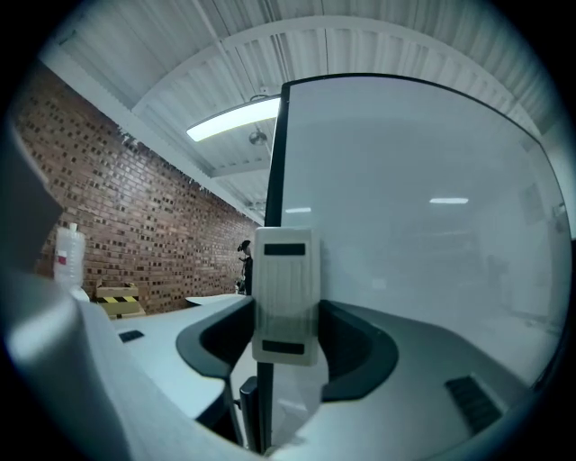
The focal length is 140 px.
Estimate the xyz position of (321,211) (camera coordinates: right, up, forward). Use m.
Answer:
(0.039, 0.017, 0.142)

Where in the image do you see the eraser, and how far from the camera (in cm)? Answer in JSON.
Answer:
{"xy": [285, 297], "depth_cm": 9.0}

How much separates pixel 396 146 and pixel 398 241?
0.415 feet

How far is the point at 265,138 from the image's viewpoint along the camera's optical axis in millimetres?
1304

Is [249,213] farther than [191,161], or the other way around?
[249,213]

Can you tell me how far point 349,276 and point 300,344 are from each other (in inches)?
3.07

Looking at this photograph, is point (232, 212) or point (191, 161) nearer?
point (191, 161)

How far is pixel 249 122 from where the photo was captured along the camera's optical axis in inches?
41.37

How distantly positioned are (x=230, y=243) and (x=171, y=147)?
2.195 meters

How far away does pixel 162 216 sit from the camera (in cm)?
142.3

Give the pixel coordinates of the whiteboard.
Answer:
(424, 215)

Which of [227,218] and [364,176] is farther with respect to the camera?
[227,218]

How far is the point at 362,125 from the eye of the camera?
153 mm

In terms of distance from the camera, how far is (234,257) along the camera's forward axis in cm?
309.6

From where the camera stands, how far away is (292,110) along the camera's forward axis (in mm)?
188

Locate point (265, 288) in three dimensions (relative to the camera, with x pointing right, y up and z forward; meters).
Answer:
(-0.015, -0.045, 0.093)

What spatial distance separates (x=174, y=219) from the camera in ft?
5.272

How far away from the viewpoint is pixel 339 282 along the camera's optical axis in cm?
12.6

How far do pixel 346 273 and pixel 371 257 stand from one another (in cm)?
3.0
